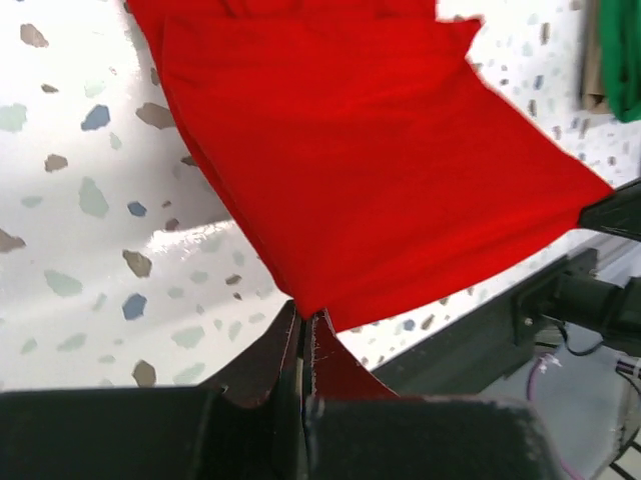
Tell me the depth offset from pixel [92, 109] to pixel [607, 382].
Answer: 0.537 m.
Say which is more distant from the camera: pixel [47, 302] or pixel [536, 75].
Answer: Pixel [536, 75].
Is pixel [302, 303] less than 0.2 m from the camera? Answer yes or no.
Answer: Yes.
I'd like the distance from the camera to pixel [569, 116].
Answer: 0.449 m.
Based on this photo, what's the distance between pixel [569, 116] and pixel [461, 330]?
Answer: 0.280 m.
